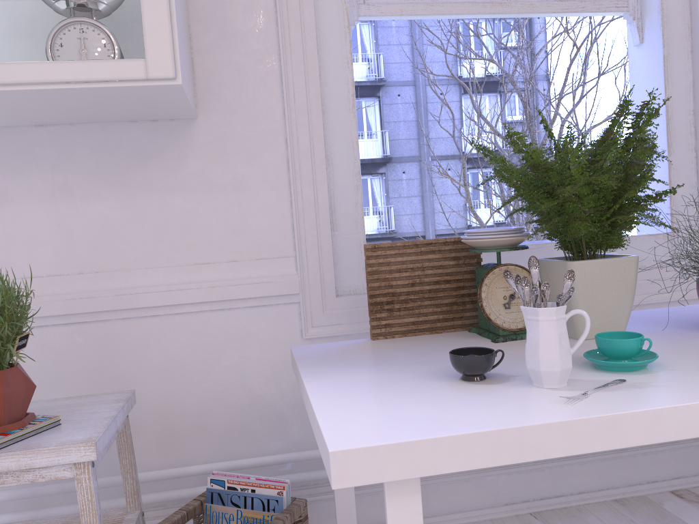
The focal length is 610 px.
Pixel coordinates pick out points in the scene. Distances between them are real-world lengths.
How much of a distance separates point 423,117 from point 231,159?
377cm

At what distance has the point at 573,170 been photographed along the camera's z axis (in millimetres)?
1201

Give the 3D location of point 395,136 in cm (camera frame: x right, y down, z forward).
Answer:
(40, -107, 519)

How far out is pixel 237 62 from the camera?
1.71m

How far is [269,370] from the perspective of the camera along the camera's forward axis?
1.76 meters

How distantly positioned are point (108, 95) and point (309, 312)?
0.78 m

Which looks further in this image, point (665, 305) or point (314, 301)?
point (665, 305)

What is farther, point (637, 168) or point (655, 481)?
point (655, 481)

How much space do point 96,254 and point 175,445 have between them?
582 mm

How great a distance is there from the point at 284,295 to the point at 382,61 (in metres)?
3.88

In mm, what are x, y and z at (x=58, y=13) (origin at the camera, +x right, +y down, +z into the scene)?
(-605, -517, 1257)

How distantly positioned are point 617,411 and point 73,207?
143cm

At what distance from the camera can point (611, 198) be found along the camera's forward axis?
4.14ft

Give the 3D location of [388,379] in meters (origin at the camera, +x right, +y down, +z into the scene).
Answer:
(0.07, 0.21, 1.09)

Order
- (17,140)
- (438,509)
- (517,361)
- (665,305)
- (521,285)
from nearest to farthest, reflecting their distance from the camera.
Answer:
(521,285) < (517,361) < (17,140) < (438,509) < (665,305)

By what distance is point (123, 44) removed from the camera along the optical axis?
1.28 m

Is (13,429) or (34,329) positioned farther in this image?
(34,329)

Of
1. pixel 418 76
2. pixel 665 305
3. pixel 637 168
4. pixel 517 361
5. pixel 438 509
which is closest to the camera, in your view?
pixel 517 361

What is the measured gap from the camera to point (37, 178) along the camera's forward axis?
5.36 ft

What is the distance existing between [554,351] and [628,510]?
3.80 ft

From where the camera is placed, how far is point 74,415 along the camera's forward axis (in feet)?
4.34

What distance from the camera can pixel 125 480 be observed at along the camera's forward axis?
148 centimetres

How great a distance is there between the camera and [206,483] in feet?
5.71
